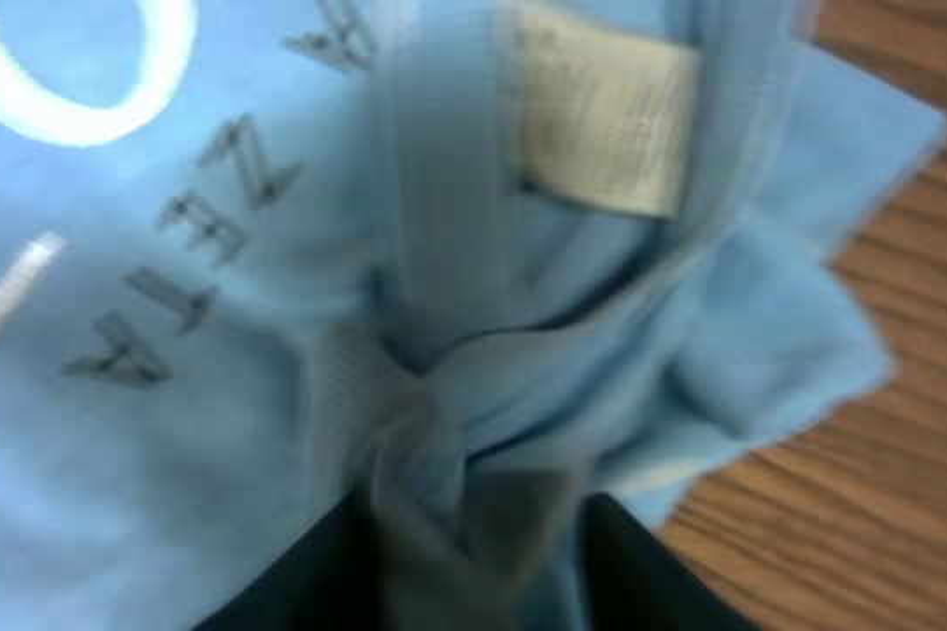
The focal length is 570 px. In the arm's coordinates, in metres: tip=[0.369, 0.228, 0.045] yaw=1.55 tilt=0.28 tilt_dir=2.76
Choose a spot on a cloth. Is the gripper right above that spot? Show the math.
Cloth: pixel (265, 309)
Where the gripper would land: (457, 420)
Error right in the image ~ -0.045 m
Error up in the image ~ 0.028 m
Image right, in the arm's axes = (cos(yaw), sin(yaw)) = (cos(1.55), sin(1.55)) = (0.021, 1.000)
Image up, in the arm's axes = (-sin(yaw), cos(yaw)) = (-1.000, 0.021)
Move = error right * image right + error up * image up = -0.045 * (0.021, 1.000) + 0.028 * (-1.000, 0.021) = (-0.029, -0.044) m
New position = tip + move = (0.369, 0.228) + (-0.029, -0.044) = (0.340, 0.184) m
Distance to move = sqrt((-0.029)**2 + (-0.044)**2) = 0.053 m
Lined up (within 0.02 m)? 0.053 >= 0.02, so no
